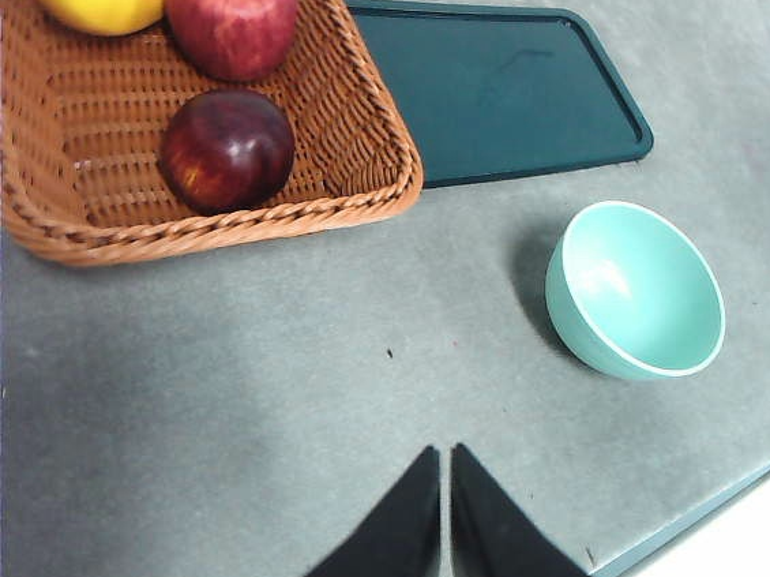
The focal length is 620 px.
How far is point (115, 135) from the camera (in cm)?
33.2
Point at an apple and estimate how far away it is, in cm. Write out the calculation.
Position in the image: (233, 27)
Endpoints: (173, 34), (295, 34)
Size in pixels = 295 - 173 = 122 px
Actual size ≈ 6.5 cm
Depth = focal length × actual size / size in pixels = 620 × 6.5 / 122 = 33.0 cm
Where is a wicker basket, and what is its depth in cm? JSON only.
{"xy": [357, 123], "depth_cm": 35.7}
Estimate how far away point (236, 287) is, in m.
0.333
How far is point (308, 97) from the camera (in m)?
0.379
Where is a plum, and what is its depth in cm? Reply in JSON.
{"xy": [228, 150], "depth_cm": 29.2}
